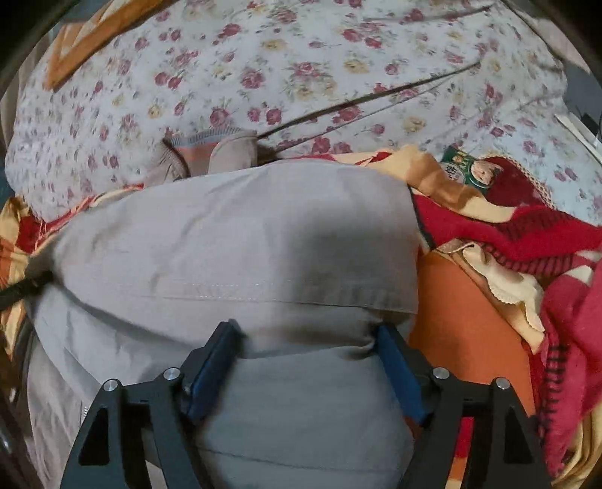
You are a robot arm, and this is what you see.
The surface at (450, 403) is at a depth of 5.3 cm.
The depth gap between the surface at (202, 383) and the farther surface at (323, 207) is 5.3 cm.
The 3D distance between the surface at (323, 207) and the surface at (366, 318) comes to 6.2 cm.
The depth of the surface at (466, 109) is 19.0 cm.
The surface at (415, 297) has a depth from the camera of 10.9 cm.
The photo places the surface at (190, 399) at a depth of 6.2 cm.
The range from the camera to the surface at (366, 318) is 10.2 cm.
